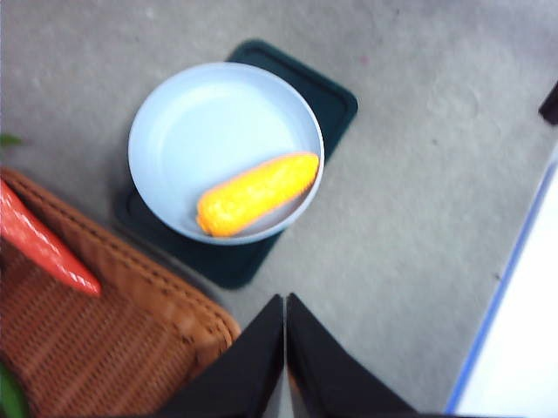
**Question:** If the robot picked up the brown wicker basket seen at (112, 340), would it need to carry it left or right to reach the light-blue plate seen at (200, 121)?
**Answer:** right

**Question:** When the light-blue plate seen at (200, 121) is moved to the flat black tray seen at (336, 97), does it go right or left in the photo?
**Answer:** right

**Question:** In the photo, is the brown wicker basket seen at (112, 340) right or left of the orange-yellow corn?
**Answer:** left

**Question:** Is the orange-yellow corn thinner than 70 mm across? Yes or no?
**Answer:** yes

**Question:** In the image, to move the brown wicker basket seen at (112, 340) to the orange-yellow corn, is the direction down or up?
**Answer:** up

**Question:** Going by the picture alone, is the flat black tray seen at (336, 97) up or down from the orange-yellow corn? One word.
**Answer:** up

